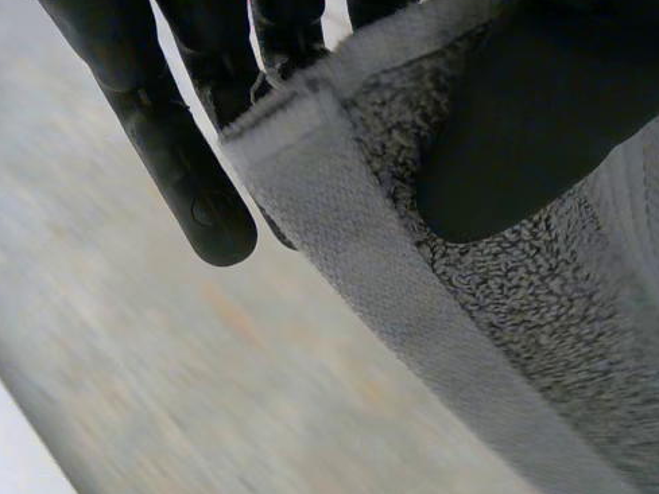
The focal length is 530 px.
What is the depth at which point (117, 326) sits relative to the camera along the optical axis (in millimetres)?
572

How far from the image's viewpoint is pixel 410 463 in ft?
1.480

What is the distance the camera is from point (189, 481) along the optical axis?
495 millimetres

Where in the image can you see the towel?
(538,334)

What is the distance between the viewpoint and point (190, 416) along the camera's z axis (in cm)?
51.7

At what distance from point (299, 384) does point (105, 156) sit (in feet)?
1.237

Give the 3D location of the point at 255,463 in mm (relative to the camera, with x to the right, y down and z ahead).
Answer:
(-67, 199, 485)

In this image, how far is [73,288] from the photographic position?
0.603 metres

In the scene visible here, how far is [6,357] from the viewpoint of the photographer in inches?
23.28

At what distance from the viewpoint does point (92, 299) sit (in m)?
0.592

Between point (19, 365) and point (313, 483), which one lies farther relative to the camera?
point (19, 365)

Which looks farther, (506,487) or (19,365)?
(19,365)

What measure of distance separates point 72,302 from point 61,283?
0.029 metres

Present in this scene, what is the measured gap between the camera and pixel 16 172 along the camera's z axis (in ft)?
2.249

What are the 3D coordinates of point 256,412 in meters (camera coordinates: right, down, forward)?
(-0.068, 0.157, 0.502)

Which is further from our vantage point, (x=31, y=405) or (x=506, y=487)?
(x=31, y=405)

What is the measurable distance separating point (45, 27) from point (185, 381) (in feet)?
1.869

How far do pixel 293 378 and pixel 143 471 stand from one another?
0.549ft
